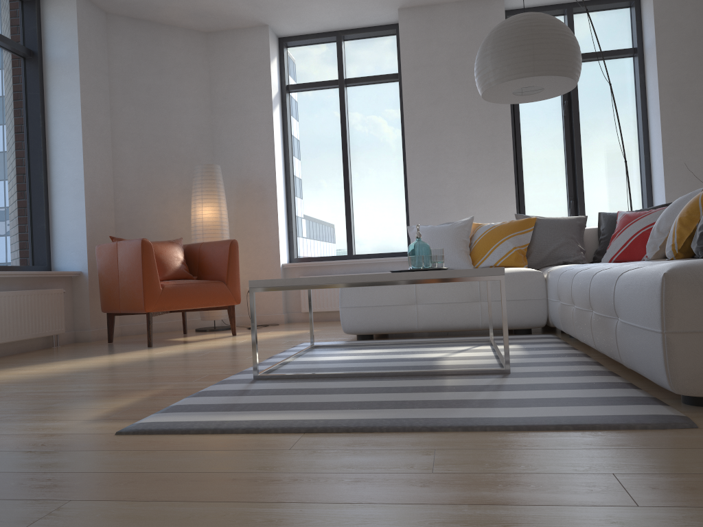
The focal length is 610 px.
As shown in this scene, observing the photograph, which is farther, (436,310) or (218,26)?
(218,26)

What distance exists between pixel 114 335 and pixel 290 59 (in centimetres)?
338

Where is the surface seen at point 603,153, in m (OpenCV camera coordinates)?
(2.48, -1.09, 6.00)

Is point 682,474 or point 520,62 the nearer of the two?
point 682,474

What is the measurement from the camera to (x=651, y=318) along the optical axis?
1809mm

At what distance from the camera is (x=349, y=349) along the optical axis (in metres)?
3.55

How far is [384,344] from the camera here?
3.63 m

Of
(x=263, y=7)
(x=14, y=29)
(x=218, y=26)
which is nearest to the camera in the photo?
(x=14, y=29)

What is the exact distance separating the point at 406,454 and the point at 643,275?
3.34 ft

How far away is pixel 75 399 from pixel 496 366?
5.79 feet

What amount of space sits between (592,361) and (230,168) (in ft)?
14.4

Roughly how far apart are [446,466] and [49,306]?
4.19m

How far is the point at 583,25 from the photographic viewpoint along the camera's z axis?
605 cm

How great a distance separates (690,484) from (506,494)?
362 millimetres

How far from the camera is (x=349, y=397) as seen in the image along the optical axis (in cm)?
215

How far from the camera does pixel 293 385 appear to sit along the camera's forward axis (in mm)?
2438

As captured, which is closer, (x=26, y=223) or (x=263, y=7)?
(x=26, y=223)

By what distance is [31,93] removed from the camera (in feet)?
17.0

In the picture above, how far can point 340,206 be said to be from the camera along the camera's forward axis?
21.1 feet

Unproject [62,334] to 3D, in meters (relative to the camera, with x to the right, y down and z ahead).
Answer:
(-2.36, 0.58, 4.98)

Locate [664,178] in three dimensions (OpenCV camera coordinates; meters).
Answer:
(2.82, -0.77, 5.47)

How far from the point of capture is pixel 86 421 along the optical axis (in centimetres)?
204

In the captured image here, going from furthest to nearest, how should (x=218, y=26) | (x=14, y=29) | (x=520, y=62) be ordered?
1. (x=218, y=26)
2. (x=14, y=29)
3. (x=520, y=62)
